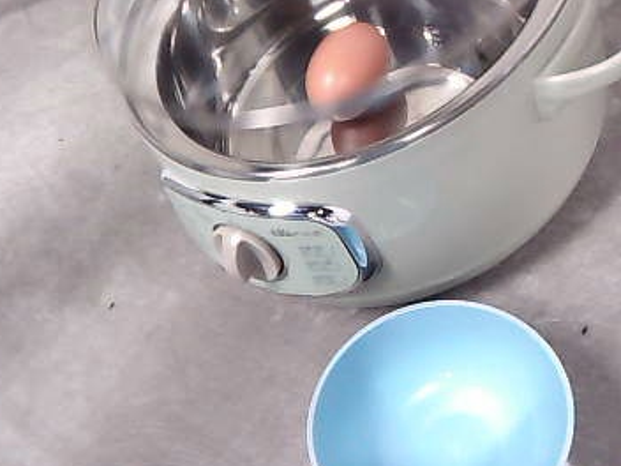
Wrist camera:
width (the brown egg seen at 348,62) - 1.9 in.
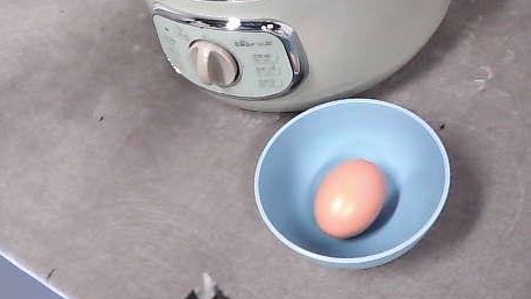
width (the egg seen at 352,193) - 1.7 in.
